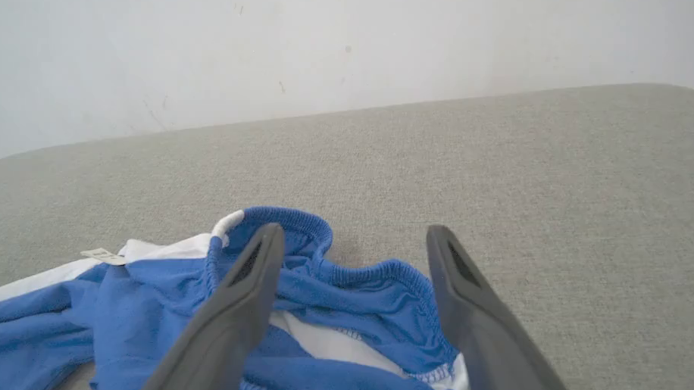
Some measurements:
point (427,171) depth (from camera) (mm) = 326
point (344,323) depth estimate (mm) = 205
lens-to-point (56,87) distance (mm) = 695
